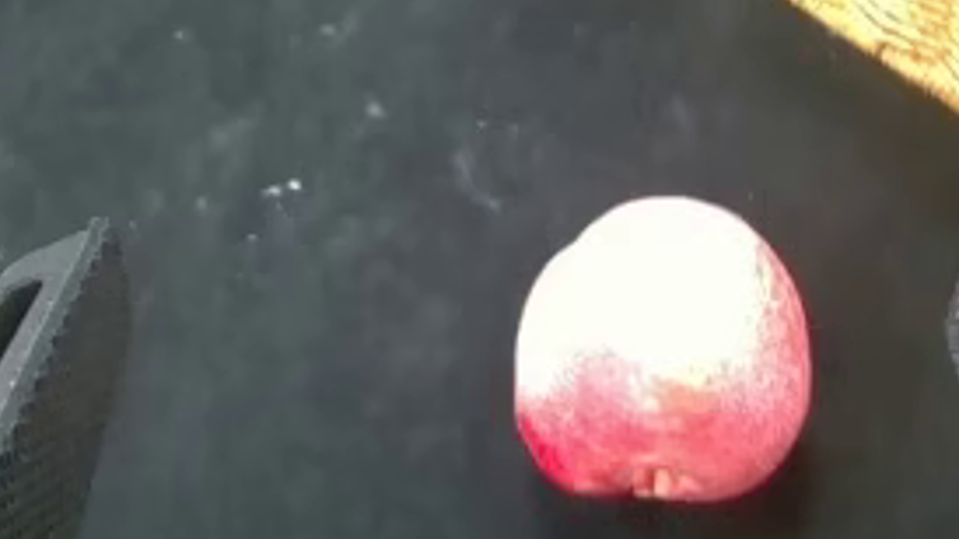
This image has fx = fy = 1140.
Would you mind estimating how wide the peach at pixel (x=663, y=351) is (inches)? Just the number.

2.6

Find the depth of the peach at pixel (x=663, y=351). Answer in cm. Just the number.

24.0

